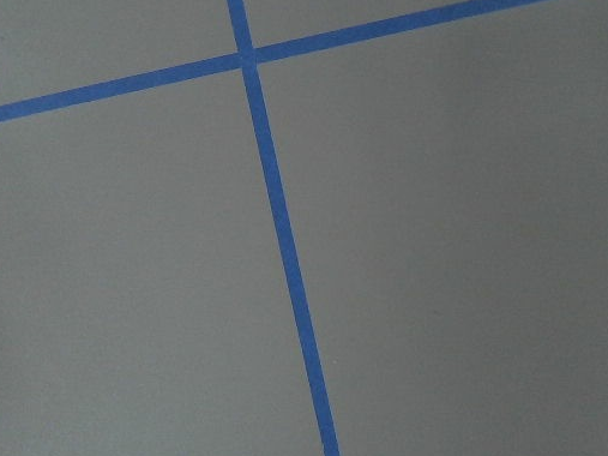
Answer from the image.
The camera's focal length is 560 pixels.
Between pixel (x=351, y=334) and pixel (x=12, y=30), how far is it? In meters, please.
~0.297 m

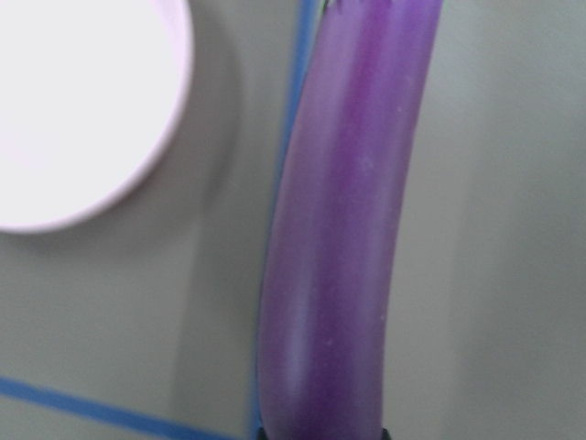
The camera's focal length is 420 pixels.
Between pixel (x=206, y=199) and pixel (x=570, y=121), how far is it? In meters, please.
~0.209 m

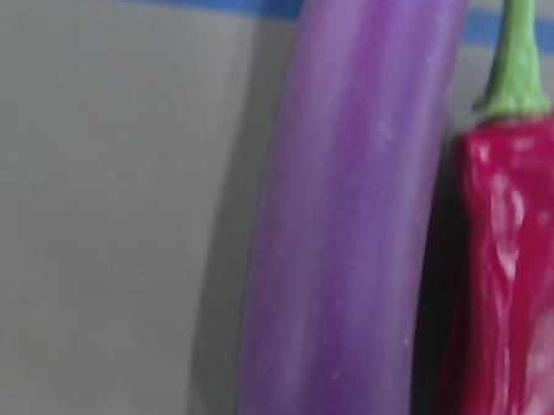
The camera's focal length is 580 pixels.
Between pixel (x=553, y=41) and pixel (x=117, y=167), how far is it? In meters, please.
~0.138 m

